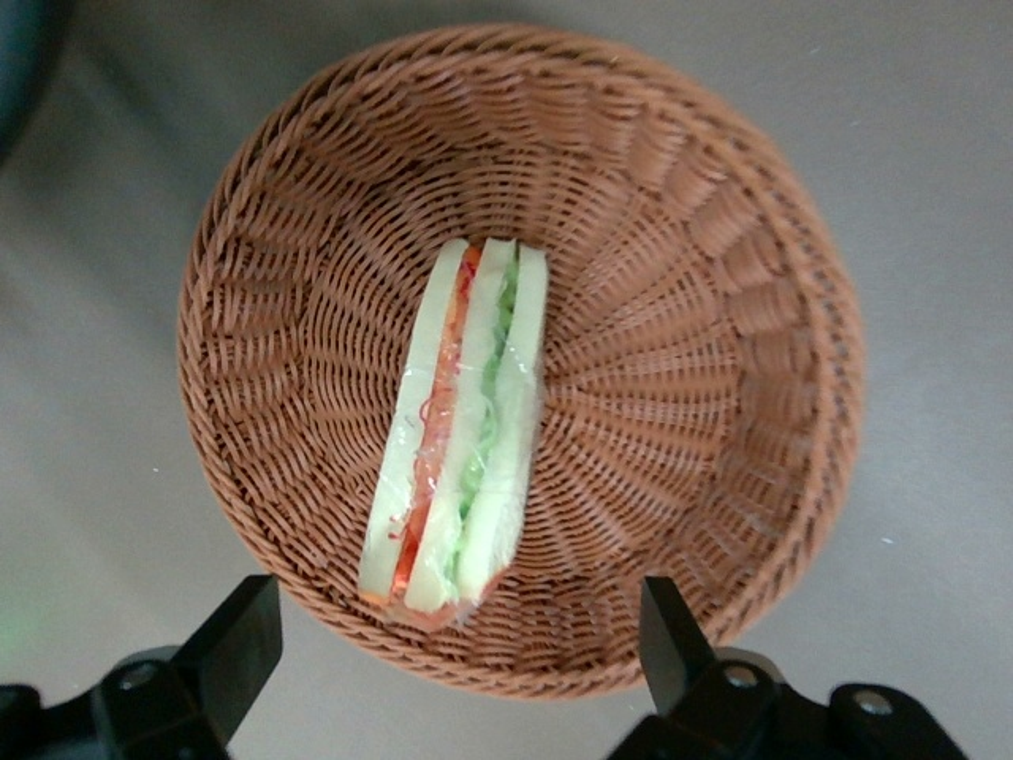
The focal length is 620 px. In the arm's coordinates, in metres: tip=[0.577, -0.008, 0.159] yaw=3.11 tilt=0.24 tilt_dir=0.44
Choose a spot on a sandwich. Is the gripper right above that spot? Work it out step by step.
Sandwich: at (461, 428)
Spot straight below the gripper: (516, 479)
Offset right in the image ≈ -0.021 m
Offset up in the image ≈ 0.018 m
Image right, in the arm's axes = (cos(yaw), sin(yaw)) = (cos(3.11), sin(3.11)) = (-1.000, 0.032)
Image up, in the arm's axes = (-sin(yaw), cos(yaw)) = (-0.032, -1.000)
Move = offset right × image right + offset up × image up = -0.021 × (-1.000, 0.032) + 0.018 × (-0.032, -1.000) = (0.020, -0.019) m
Goal = tip + move = (0.577, -0.008) + (0.020, -0.019) = (0.597, -0.027) m
Distance to move = √(0.020² + (-0.019)²) = 0.028 m
Lined up (within 0.02 m)? 0.028 ≥ 0.02, so no
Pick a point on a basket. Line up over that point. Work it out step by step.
Basket: at (720, 254)
Spot straight below the gripper: (516, 479)
Offset right in the image ≈ 0.075 m
Offset up in the image ≈ 0.078 m
Image right, in the arm's axes = (cos(yaw), sin(yaw)) = (cos(3.11), sin(3.11)) = (-1.000, 0.032)
Image up, in the arm's axes = (-sin(yaw), cos(yaw)) = (-0.032, -1.000)
Move = offset right × image right + offset up × image up = 0.075 × (-1.000, 0.032) + 0.078 × (-0.032, -1.000) = (-0.077, -0.076) m
Goal = tip + move = (0.577, -0.008) + (-0.077, -0.076) = (0.500, -0.084) m
Distance to move = √((-0.077)² + (-0.076)²) = 0.108 m
Lined up to begin with (within 0.02 m)? 0.108 ≥ 0.02, so no
